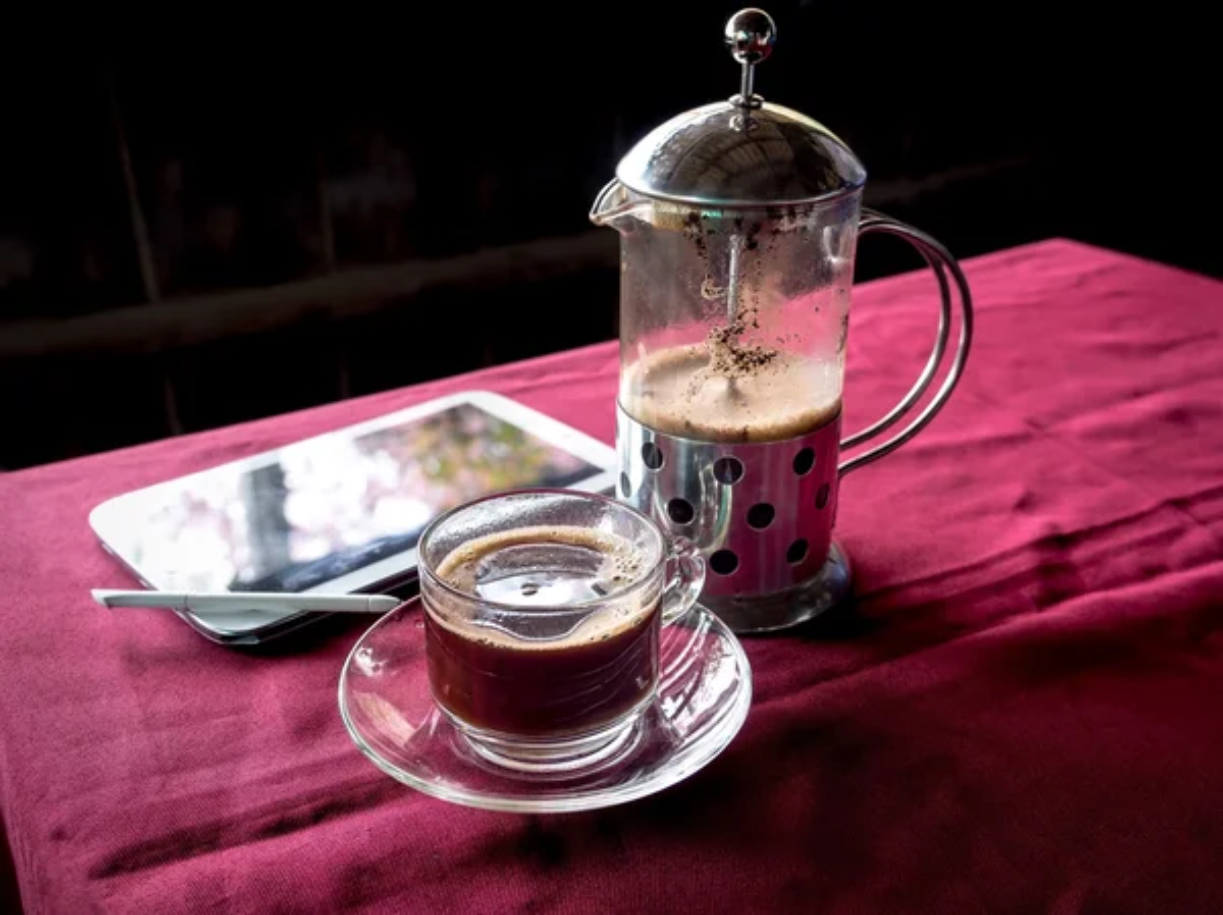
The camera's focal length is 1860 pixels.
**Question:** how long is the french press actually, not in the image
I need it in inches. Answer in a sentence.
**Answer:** In real life, the french press is about 9 inches long.

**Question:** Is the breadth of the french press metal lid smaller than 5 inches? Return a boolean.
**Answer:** true

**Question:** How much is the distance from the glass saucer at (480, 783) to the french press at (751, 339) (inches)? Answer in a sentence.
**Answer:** A string stretched from the glass saucer at (480, 783) to the french press at (751, 339) would measure 7 inches.

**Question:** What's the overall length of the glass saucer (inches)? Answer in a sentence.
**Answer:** At its longest, the glass saucer measures roughly 5 inches.

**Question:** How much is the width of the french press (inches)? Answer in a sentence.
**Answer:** Edge to edge, the french press spans 5 inches.

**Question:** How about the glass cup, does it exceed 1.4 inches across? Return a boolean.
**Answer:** true

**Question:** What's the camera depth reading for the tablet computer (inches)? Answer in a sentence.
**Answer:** The tablet computer has a depth from the camera of 29 inches.

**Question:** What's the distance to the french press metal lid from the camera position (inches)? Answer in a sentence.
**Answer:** The french press metal lid is at a depth of 25 inches.

